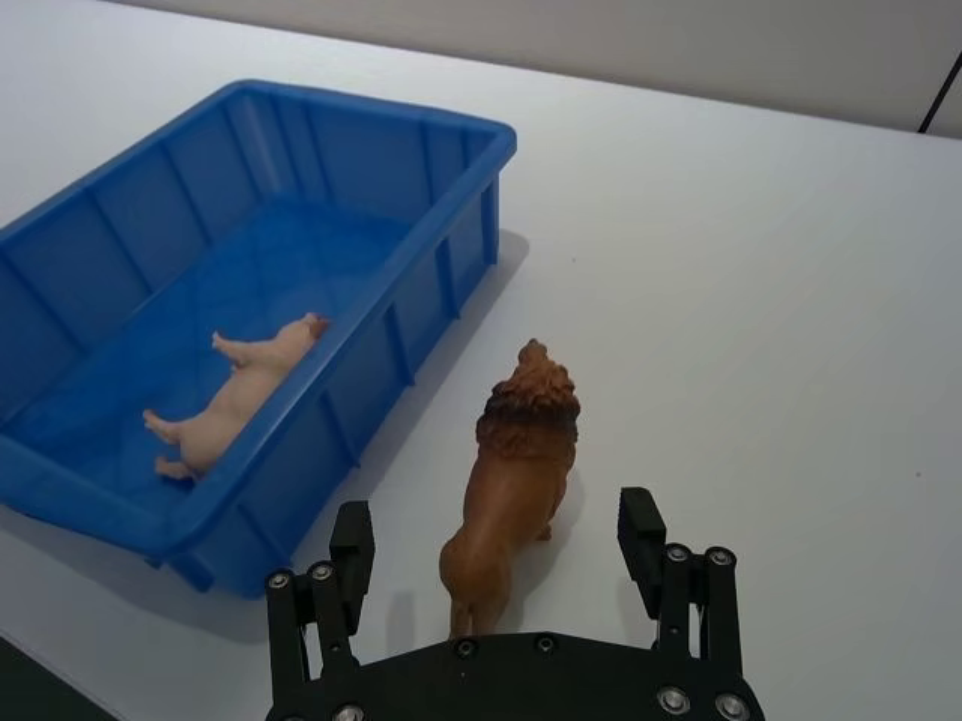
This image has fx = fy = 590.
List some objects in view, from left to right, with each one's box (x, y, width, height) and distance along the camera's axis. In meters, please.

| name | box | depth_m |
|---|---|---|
| blue plastic bin | [0, 81, 516, 515] | 0.368 |
| pink pig figurine | [143, 312, 186, 169] | 0.241 |
| brown lion figurine | [440, 339, 140, 299] | 0.186 |

